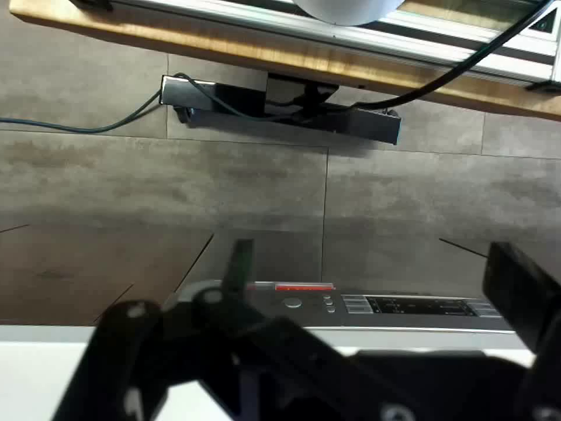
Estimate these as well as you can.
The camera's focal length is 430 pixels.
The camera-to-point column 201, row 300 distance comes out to five inches.
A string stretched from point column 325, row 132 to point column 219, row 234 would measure thirteen inches.
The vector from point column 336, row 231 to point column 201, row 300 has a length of thirty-six inches.
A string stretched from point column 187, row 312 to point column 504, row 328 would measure seventeen inches.
